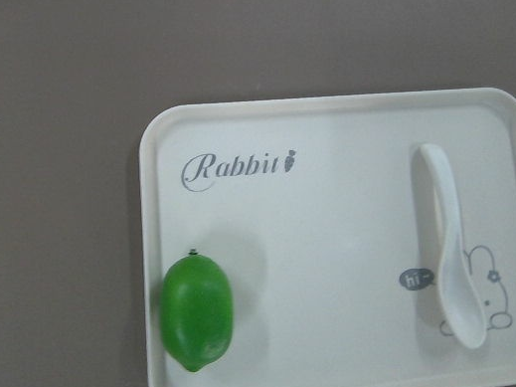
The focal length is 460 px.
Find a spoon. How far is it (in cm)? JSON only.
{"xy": [461, 304], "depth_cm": 34.3}
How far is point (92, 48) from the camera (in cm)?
34.6
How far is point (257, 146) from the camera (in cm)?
34.9
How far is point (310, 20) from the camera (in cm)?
36.7
